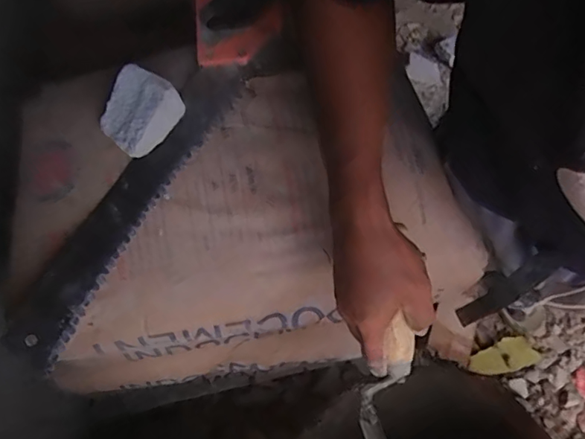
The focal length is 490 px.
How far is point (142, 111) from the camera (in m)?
0.55
